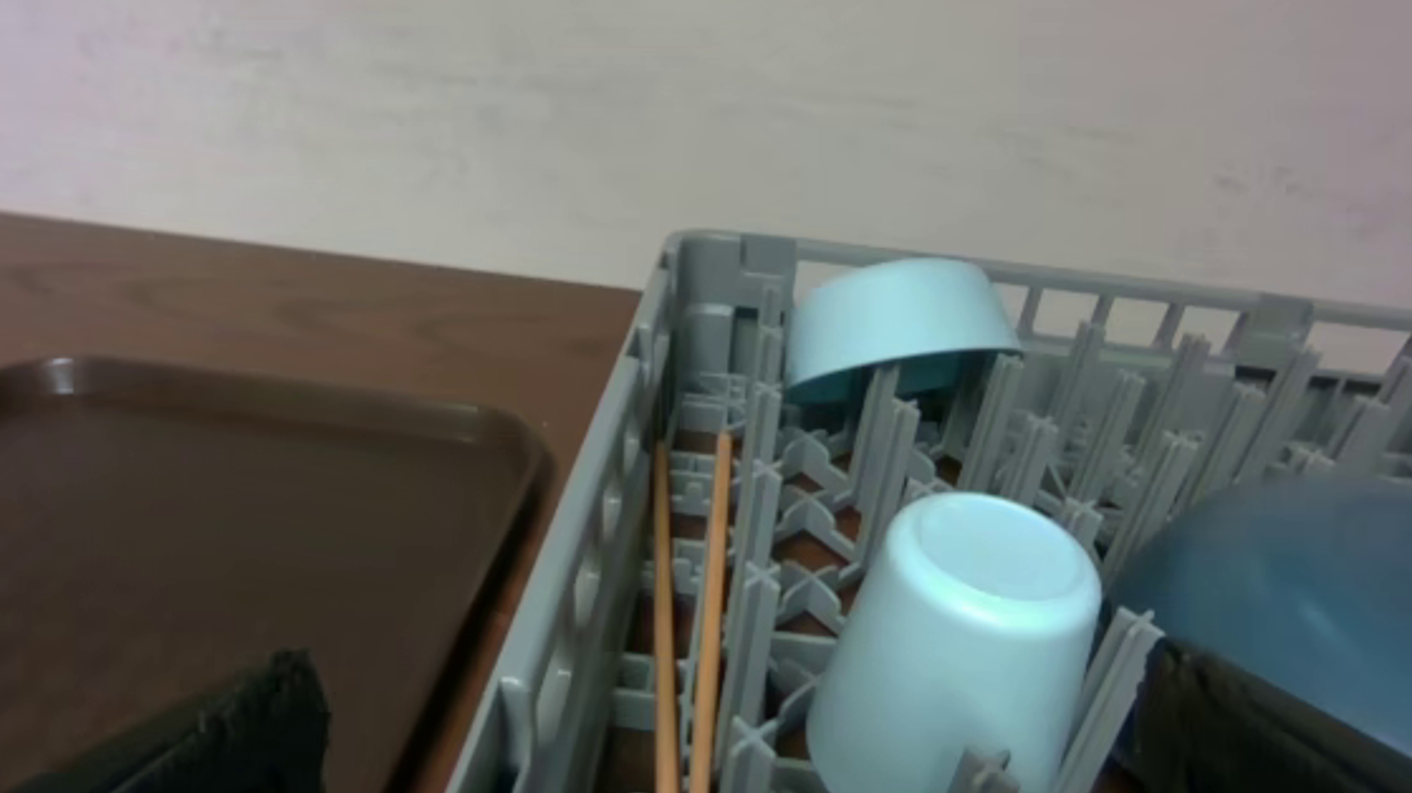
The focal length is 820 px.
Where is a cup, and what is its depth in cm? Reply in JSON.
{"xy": [953, 675], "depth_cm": 20.5}
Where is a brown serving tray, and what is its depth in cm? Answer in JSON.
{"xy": [178, 518], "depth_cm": 35.7}
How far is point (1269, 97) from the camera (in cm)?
51.6
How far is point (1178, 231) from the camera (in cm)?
56.0
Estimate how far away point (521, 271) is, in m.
0.629
